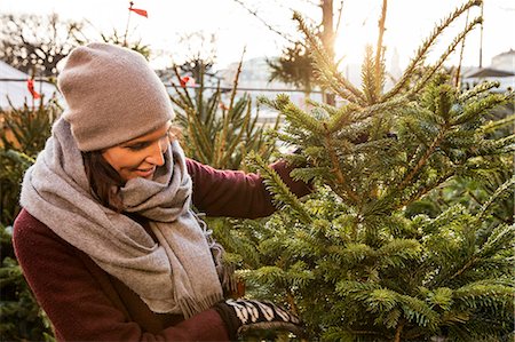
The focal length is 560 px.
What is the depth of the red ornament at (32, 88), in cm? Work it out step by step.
Edges: (28, 78), (36, 99)
Actual size ≈ 16.7 cm
Size in pixels = √((36 − 28)² + (99 − 78)²) = 22 px
Distance = focal length × actual size ÷ size in pixels = 560 × 16.7 ÷ 22 = 425.1 cm
